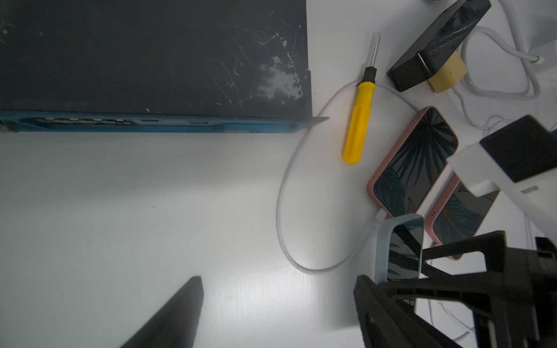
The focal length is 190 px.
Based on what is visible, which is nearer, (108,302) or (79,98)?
(79,98)

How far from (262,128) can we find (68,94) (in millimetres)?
136

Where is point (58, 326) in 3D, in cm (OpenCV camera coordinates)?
(-17.3, 11.4, 15.3)

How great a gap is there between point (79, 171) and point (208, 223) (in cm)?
11.1

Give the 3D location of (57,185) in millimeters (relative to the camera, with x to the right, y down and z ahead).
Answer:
(-178, 10, 157)

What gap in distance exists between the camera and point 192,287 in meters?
0.085

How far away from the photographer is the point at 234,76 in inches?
6.15

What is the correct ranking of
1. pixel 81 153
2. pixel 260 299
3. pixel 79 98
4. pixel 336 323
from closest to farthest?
pixel 79 98 < pixel 81 153 < pixel 260 299 < pixel 336 323

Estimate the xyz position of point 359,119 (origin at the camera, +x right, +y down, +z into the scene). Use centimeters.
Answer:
(9.5, -5.7, 22.5)

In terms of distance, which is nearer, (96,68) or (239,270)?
(96,68)

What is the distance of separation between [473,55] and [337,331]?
0.431 m

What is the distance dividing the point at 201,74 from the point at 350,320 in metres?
0.284

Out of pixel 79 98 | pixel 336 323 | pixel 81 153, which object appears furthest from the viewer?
pixel 336 323

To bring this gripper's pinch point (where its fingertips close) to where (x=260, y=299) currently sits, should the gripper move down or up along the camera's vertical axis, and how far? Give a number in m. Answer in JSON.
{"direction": "down", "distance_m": 0.071}

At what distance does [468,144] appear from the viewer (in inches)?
11.77

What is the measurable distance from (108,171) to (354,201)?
250 millimetres

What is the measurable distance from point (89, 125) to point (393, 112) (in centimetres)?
32.4

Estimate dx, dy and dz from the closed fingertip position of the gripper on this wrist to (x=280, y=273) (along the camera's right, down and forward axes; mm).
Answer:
(3, 49, 111)

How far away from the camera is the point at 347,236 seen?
9.10 inches

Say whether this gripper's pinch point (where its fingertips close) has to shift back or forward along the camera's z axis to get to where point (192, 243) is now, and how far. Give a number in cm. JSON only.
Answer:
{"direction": "forward", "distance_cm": 8.8}

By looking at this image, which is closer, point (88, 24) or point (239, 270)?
point (88, 24)

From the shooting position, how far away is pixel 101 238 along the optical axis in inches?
6.45

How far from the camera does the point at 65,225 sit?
0.157m

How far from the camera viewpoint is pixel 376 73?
0.237 m

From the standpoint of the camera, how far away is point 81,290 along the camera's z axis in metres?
0.159

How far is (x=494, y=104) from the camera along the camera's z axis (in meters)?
0.320

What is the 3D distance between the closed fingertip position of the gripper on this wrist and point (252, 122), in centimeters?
11.6
